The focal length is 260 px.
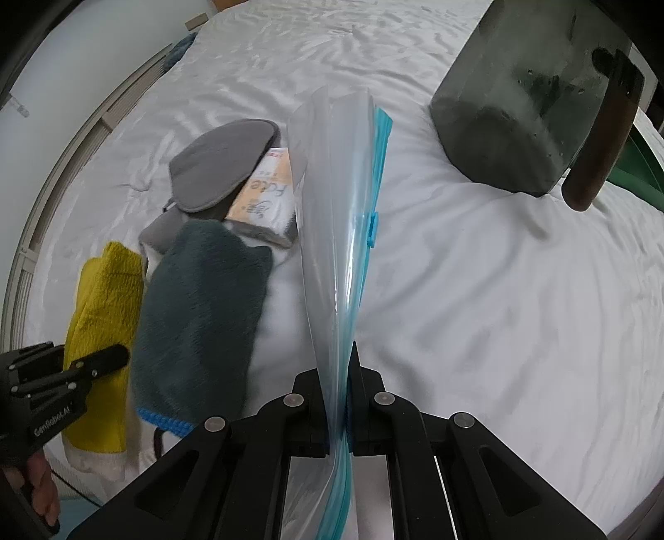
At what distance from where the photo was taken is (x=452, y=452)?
0.182 feet

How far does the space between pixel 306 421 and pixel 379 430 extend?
2.2 centimetres

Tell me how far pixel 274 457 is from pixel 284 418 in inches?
0.63

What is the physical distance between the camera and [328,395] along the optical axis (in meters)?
0.08

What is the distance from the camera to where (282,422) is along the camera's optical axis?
0.06 m

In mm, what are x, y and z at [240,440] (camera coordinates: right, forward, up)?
(-27, 59, -45)

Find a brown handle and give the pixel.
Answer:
[607,138]

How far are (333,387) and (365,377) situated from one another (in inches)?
0.53

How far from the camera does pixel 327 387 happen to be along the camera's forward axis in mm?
83

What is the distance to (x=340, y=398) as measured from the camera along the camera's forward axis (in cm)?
8.0

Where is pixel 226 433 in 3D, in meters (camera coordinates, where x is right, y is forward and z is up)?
(-0.030, 0.057, -0.042)

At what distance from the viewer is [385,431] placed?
0.209 feet

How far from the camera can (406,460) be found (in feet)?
0.16

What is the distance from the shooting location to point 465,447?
0.05 meters

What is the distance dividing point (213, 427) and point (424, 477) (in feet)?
0.19

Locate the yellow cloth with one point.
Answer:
(103, 299)

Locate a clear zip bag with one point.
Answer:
(340, 200)
